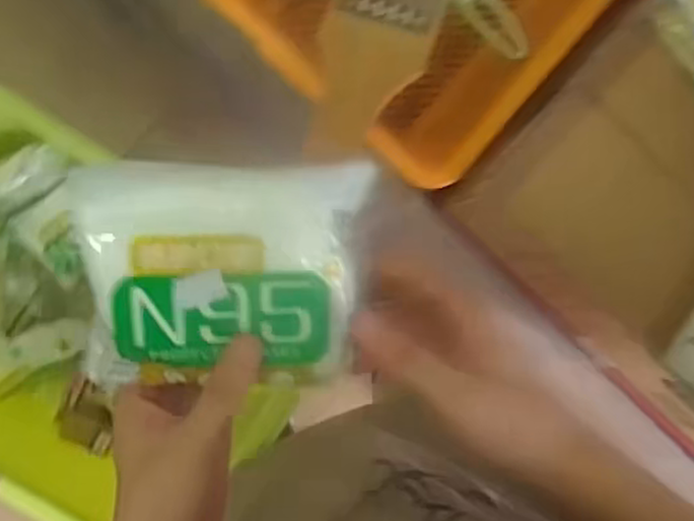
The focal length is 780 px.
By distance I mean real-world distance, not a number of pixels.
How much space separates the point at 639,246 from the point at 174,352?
1.992ft

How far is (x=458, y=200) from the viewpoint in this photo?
0.727 m

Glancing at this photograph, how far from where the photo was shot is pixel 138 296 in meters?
0.389

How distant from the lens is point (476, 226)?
2.383 feet

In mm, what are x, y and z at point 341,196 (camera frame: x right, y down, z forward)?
(-3, -33, 400)

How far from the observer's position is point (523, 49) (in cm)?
67.9

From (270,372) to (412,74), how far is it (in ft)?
1.096

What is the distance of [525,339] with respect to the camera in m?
1.068

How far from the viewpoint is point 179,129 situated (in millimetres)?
1341

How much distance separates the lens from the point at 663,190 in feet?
2.709

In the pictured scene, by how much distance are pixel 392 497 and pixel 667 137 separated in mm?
521

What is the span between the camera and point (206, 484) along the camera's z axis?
415mm

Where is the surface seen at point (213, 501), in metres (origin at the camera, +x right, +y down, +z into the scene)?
(-0.071, 0.129, 0.423)

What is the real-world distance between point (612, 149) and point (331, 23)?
1.152 ft

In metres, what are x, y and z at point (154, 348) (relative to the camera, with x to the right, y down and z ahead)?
(-0.097, 0.044, 0.398)

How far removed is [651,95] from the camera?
0.796 metres
